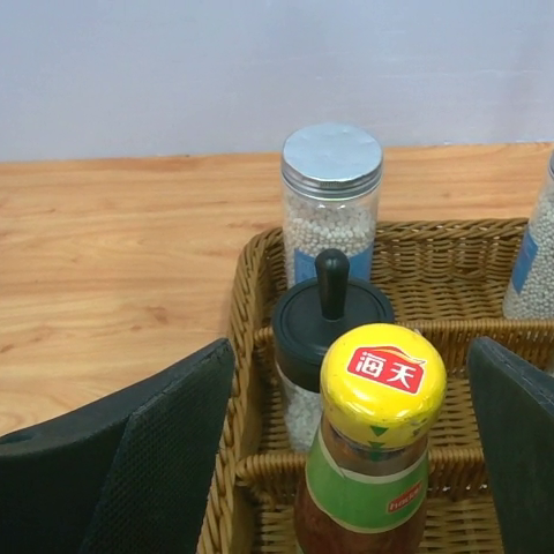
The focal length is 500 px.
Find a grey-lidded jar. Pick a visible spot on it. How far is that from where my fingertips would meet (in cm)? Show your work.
Where the fingertips would meet: at (350, 344), depth ≈ 14.9 cm
Grey-lidded jar: at (331, 152), depth ≈ 27.6 cm
Ahead = object depth - fingertip depth = 27.6 - 14.9 = 12.7 cm
Right of the fingertips ≈ -1.1 cm
Down from the fingertips ≈ -9.0 cm
Total distance = √(ahead² + right² + down²) = √(12.7² + (-1.1)² + (-9.0)²) = 15.6 cm
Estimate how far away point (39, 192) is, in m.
0.517
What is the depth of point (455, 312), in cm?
39.8
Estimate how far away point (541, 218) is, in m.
0.309
